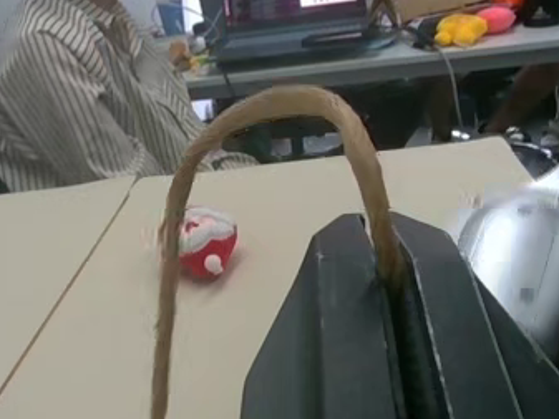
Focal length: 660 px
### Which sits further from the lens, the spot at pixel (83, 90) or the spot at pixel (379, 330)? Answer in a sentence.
In terms of distance to the camera, between the spot at pixel (379, 330) and the spot at pixel (83, 90) the larger belongs to the spot at pixel (83, 90).

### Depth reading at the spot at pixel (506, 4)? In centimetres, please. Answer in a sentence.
The spot at pixel (506, 4) appears at a camera distance of 125.0 centimeters.

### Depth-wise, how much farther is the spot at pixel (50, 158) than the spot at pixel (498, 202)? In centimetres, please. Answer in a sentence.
The distance from the camera to the spot at pixel (50, 158) exceeds that to the spot at pixel (498, 202) by 70.2 centimeters.

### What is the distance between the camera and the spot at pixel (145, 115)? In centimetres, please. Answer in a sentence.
The camera is separated from the spot at pixel (145, 115) by 96.9 centimeters.

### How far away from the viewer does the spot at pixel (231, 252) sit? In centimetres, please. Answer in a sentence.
The spot at pixel (231, 252) is at a depth of 54.2 centimeters.

